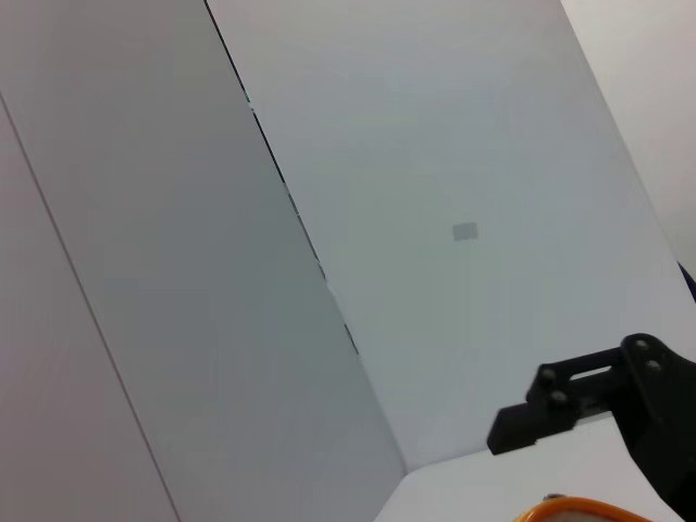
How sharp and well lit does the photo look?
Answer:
The photo is evenly lit with soft light and looks slightly soft and grainy.
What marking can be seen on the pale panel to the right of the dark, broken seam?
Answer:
There is a small, plain grey rectangle on it.
camera to point (583, 202) distance pls
Answer:
Roughly 782 millimeters.
Of point (405, 77) and point (153, 263), which has the smaller depth?
Answer:
Point (153, 263).
What's the z-distance of the grey wall at (325, 216) from the camera?
Answer:
Roughly 917 millimeters.
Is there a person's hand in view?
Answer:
No, there isn't.
